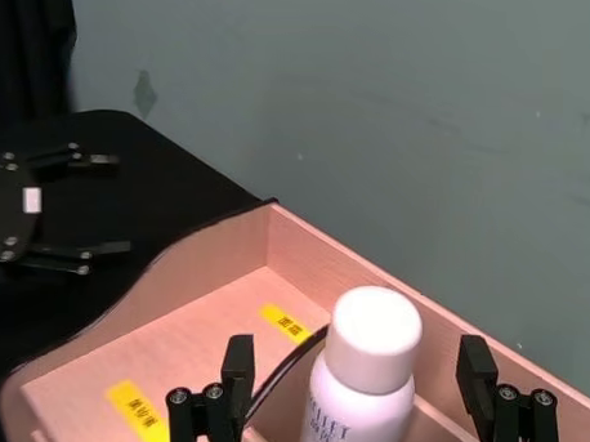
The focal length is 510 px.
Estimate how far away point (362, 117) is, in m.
0.493
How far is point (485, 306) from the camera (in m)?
0.457
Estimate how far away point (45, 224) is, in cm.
52.8
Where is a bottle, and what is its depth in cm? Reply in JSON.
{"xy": [360, 397], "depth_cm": 19.1}
